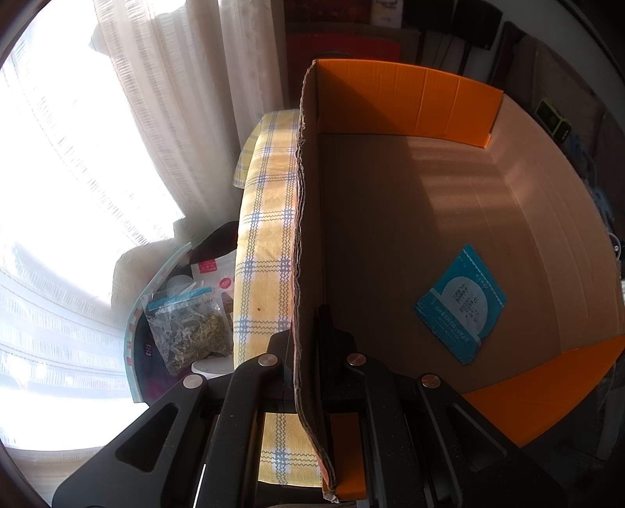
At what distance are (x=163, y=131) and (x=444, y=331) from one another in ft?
1.271

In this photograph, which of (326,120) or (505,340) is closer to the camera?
(505,340)

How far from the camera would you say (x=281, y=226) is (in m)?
0.210

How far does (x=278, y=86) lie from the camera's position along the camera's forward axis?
0.982 ft

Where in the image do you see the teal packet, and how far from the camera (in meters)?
(461, 308), 0.155 meters

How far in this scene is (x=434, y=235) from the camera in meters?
0.190

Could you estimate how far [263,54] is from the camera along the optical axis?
23.5 centimetres

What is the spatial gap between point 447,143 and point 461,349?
25.1cm

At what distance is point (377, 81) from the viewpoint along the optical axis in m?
0.199

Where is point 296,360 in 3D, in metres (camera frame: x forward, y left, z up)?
(0.072, 0.004, -0.034)

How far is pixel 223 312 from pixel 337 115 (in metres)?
0.366

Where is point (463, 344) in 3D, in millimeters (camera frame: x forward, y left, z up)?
(145, -114, -67)

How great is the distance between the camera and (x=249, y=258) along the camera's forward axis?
0.198 meters

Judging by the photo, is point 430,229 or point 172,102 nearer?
point 430,229

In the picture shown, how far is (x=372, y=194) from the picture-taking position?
0.212 meters

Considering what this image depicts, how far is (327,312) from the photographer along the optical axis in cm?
10.4

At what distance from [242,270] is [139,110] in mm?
253

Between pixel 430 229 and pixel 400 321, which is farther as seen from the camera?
pixel 430 229
